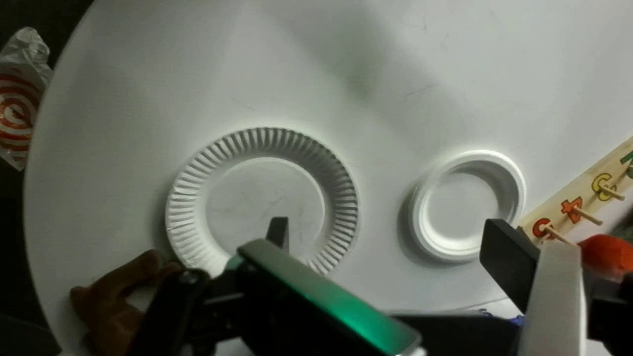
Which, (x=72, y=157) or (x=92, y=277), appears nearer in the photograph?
(x=72, y=157)

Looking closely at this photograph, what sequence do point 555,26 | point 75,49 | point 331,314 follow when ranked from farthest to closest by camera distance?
point 555,26
point 75,49
point 331,314

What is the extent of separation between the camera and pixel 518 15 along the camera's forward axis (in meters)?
0.388

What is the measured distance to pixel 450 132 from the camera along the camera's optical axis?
42.7cm

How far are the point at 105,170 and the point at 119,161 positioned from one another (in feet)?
0.064

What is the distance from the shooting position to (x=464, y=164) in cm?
43.2

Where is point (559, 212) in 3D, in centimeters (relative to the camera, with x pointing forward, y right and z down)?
(45.7, 30.4, 4.1)

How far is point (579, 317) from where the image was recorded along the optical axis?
8.5 cm

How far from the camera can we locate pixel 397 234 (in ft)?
1.554

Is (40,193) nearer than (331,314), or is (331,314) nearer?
(331,314)

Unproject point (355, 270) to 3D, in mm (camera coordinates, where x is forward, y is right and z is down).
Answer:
(487, 51, 122)

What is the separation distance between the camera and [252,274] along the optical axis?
107 mm

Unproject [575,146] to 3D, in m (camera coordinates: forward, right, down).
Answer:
(0.446, 0.317, -0.042)

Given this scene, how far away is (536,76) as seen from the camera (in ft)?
1.349

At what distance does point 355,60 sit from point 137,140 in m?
0.253

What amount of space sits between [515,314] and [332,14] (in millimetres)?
495

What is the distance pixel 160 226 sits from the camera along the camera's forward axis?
436 mm

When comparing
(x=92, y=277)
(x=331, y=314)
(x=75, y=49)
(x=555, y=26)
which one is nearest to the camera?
(x=331, y=314)

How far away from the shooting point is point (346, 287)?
496 millimetres

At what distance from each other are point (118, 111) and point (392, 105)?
0.297 metres

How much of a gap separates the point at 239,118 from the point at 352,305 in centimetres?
34.1

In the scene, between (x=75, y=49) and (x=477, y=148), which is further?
(x=477, y=148)

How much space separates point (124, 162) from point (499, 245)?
0.389m
